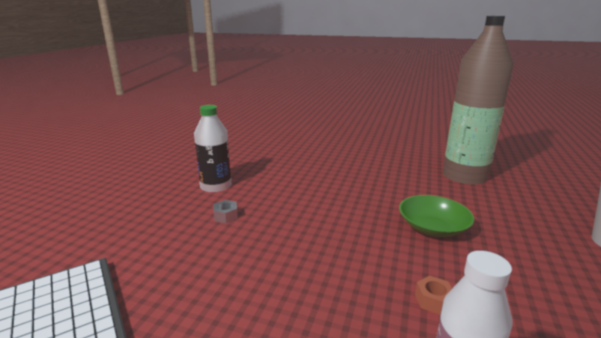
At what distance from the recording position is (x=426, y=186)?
74.5 centimetres

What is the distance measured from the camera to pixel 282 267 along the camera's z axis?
0.521 metres

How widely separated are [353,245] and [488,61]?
405 mm

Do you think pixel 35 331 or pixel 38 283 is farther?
pixel 38 283

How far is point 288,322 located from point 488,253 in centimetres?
23.8

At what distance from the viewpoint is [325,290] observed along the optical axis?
482 mm

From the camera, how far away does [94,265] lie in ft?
1.628

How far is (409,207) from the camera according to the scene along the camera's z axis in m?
0.640

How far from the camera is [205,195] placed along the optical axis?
707mm

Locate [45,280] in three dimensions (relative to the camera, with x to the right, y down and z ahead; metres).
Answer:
(-0.322, 0.141, 0.469)

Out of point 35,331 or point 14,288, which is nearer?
point 35,331

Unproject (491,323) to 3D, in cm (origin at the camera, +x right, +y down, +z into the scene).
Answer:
(14.2, 11.5, 28.6)

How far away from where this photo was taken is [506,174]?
0.799 meters

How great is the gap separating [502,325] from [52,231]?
2.075 ft

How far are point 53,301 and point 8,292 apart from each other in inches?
2.44

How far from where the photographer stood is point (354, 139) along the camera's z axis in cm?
99.5

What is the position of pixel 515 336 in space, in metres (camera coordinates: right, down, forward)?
(0.235, 0.183, 0.421)

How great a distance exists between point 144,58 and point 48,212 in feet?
6.345

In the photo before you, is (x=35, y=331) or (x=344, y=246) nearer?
(x=35, y=331)

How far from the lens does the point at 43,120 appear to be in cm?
114.6

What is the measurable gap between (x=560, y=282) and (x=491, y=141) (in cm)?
30.2
